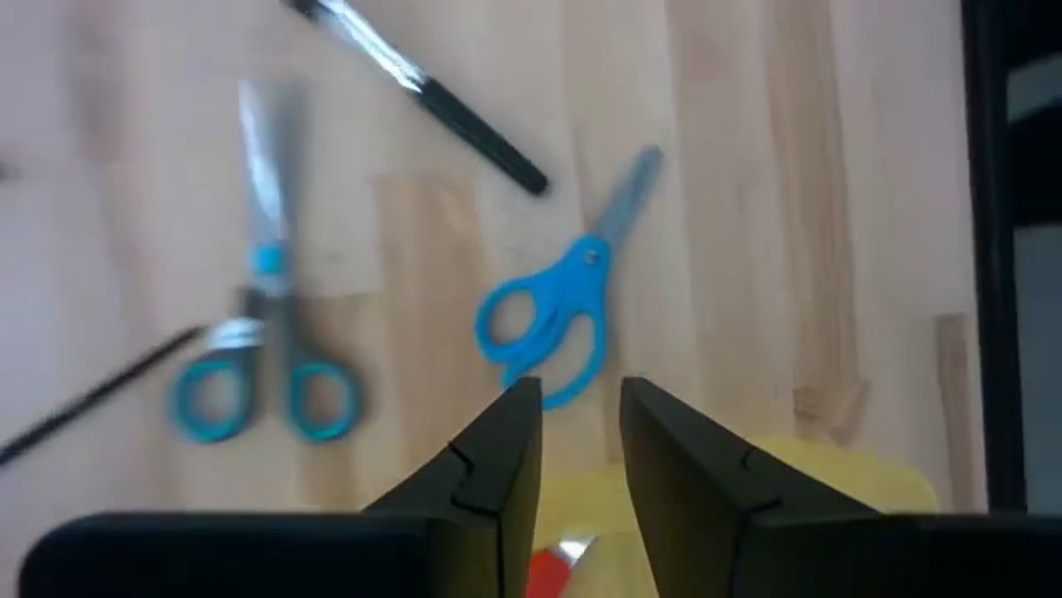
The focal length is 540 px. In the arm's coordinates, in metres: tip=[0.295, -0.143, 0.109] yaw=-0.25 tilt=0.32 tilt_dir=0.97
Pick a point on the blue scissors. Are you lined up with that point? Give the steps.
Blue scissors: pixel (551, 303)
Spot straight below the gripper: (527, 335)
Error right in the picture ≈ 0.010 m
Error up in the picture ≈ 0.013 m
Picture right, in the arm's axes = (cos(yaw), sin(yaw)) = (cos(-0.25), sin(-0.25)) = (0.969, -0.247)
Picture up, in the arm's axes = (-sin(yaw), cos(yaw)) = (0.247, 0.969)
Move = error right · picture right + error up · picture up = 0.010 · (0.969, -0.247) + 0.013 · (0.247, 0.969) = (0.013, 0.010) m
Target = tip + move = (0.295, -0.143) + (0.013, 0.010) = (0.308, -0.133) m
Distance to move = √(0.013² + 0.010²) = 0.016 m
Lined up (within 0.02 m)? 0.016 < 0.02, so yes
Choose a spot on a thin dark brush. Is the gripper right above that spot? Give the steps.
Thin dark brush: pixel (435, 97)
Spot straight below the gripper: (527, 335)
Error right in the picture ≈ -0.038 m
Error up in the picture ≈ 0.098 m
Picture right, in the arm's axes = (cos(yaw), sin(yaw)) = (cos(-0.25), sin(-0.25)) = (0.969, -0.247)
Picture up, in the arm's axes = (-sin(yaw), cos(yaw)) = (0.247, 0.969)
Move = error right · picture right + error up · picture up = -0.038 · (0.969, -0.247) + 0.098 · (0.247, 0.969) = (-0.013, 0.104) m
Target = tip + move = (0.295, -0.143) + (-0.013, 0.104) = (0.282, -0.039) m
Distance to move = √((-0.013)² + 0.104²) = 0.105 m
Lined up (within 0.02 m)? 0.105 ≥ 0.02, so no
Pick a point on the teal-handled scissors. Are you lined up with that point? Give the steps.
Teal-handled scissors: pixel (294, 359)
Spot straight below the gripper: (527, 335)
Error right in the picture ≈ -0.097 m
Error up in the picture ≈ -0.009 m
Picture right, in the arm's axes = (cos(yaw), sin(yaw)) = (cos(-0.25), sin(-0.25)) = (0.969, -0.247)
Picture up, in the arm's axes = (-sin(yaw), cos(yaw)) = (0.247, 0.969)
Move = error right · picture right + error up · picture up = -0.097 · (0.969, -0.247) + (-0.009) · (0.247, 0.969) = (-0.096, 0.015) m
Target = tip + move = (0.295, -0.143) + (-0.096, 0.015) = (0.199, -0.128) m
Distance to move = √((-0.096)² + 0.015²) = 0.097 m
Lined up (within 0.02 m)? 0.097 ≥ 0.02, so no
